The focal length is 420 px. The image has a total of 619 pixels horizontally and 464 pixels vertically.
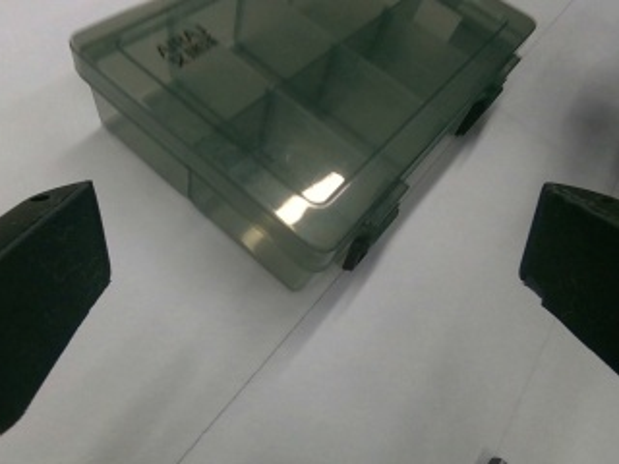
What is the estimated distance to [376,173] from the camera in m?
0.16

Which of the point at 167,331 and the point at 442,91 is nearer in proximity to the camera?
the point at 167,331

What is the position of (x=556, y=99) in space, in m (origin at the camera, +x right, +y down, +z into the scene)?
(0.168, -0.090, 0.294)

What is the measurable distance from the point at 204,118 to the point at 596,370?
207 mm

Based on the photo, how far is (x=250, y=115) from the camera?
6.49 inches

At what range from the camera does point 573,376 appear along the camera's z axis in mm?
195

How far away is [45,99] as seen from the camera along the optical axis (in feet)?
0.65

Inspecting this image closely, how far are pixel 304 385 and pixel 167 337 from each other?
0.185 ft

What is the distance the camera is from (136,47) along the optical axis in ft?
0.55

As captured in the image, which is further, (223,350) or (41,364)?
(223,350)

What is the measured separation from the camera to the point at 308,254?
0.472ft

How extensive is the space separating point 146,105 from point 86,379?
103 mm

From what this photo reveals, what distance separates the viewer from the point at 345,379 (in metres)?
0.17

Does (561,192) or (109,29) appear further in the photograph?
(109,29)

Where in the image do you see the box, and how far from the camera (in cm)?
[302, 115], 17.3 cm

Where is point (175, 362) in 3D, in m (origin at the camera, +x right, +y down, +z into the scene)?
(-0.051, 0.049, 0.155)

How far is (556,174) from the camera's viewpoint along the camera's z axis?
257 mm

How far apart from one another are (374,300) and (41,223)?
0.478 ft
